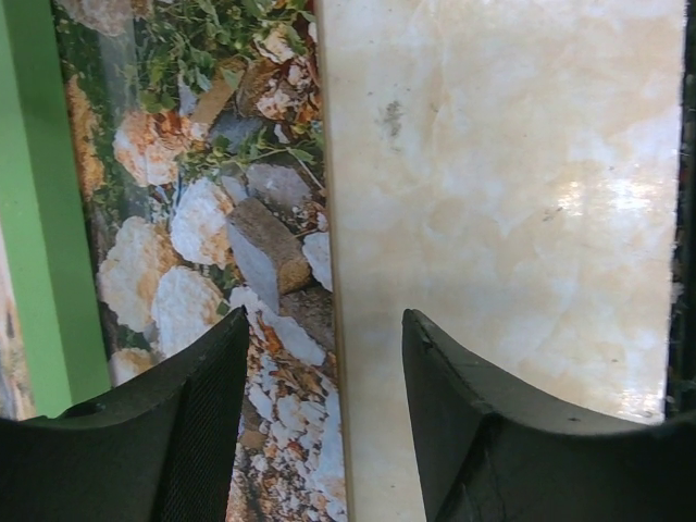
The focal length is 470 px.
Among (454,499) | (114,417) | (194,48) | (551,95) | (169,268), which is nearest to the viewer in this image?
(114,417)

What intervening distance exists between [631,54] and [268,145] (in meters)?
0.110

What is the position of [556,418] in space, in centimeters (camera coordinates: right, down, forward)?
(3.0, 2.3, 6.9)

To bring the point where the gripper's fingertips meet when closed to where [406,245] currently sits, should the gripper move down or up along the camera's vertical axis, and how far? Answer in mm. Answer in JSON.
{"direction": "up", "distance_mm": 25}

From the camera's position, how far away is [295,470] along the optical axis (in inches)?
7.31

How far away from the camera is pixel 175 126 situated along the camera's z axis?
17.0cm

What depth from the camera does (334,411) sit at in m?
0.174

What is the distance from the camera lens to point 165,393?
0.081 m

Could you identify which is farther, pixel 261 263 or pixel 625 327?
pixel 261 263

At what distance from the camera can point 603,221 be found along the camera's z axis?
0.139 meters

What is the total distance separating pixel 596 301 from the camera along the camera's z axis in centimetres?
14.3

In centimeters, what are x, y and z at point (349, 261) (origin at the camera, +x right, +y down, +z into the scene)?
(0.0, 0.0, 16.3)

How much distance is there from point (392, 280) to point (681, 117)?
0.303ft

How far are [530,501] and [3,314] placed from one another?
240mm

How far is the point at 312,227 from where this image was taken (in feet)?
0.530

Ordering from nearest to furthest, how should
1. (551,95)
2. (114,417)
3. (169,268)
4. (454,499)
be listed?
1. (114,417)
2. (454,499)
3. (551,95)
4. (169,268)

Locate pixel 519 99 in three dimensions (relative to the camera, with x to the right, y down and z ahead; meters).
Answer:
(0.050, -0.047, 0.139)

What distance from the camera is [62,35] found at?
0.573 ft

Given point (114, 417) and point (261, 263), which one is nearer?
point (114, 417)

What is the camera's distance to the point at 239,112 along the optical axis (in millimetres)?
162

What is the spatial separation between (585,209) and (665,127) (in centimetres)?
2.9

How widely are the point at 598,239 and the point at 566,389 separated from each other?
0.158ft

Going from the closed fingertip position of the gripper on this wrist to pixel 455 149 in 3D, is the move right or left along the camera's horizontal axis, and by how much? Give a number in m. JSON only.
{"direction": "right", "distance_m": 0.040}

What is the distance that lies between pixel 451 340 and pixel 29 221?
0.157 m

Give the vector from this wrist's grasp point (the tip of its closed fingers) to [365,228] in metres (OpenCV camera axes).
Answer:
(0.013, -0.030, 0.010)

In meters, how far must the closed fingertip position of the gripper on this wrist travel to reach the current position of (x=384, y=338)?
0.026
